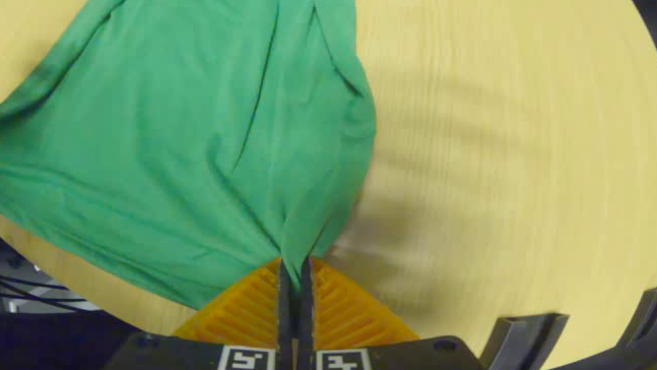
Judging by eye, the spot at column 48, row 47 is 228 mm from the camera.
The camera sees the spot at column 459, row 63 at a depth of 219 mm.
In camera coordinates, the spot at column 398, row 314 has a depth of 188 mm.
The spot at column 340, row 268 sits 194 mm from the camera.
The picture puts the spot at column 249, row 246 at a depth of 184 mm.
The estimated depth of the spot at column 154, row 197 from the camera is 193 mm.
The 3D distance between the spot at column 459, row 63 and the spot at column 398, row 314 comes to 206 mm.
Looking through the camera, the spot at column 309, row 312 is about 108 mm away.
